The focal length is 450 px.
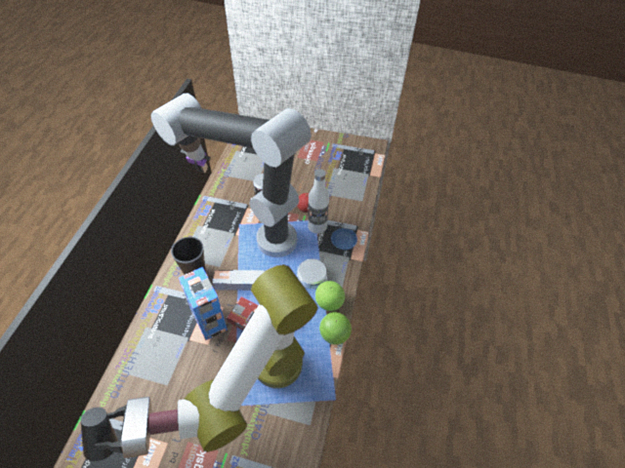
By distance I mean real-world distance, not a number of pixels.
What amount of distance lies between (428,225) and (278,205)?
4.735 ft

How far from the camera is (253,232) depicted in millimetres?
1382

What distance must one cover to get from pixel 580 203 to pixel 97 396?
2.56 metres

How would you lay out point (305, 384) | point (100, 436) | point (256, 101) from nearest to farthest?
point (100, 436) → point (305, 384) → point (256, 101)

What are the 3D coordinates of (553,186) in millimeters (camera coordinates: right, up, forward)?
(1372, 271, 2629)

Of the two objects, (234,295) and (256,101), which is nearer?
(234,295)

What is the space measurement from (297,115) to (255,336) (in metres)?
0.49

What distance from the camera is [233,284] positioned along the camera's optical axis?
1227 mm

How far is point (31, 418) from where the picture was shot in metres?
1.15

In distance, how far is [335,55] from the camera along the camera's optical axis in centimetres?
144.7

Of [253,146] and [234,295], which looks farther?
[234,295]

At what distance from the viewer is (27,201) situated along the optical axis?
2.48m

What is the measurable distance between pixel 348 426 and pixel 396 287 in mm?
702

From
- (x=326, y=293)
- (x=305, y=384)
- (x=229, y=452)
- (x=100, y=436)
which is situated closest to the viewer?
(x=100, y=436)

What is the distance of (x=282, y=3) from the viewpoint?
4.444ft

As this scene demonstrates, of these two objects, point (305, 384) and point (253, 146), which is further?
point (305, 384)

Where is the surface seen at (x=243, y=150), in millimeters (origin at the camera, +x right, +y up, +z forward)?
(-252, 303, 1614)

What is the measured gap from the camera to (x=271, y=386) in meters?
1.07

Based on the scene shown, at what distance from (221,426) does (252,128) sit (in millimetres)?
629

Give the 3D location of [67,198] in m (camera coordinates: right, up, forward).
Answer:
(-1.405, 0.204, 2.495)

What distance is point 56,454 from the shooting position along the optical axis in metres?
1.29

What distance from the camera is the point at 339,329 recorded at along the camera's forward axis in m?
1.11

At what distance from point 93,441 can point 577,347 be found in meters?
1.98
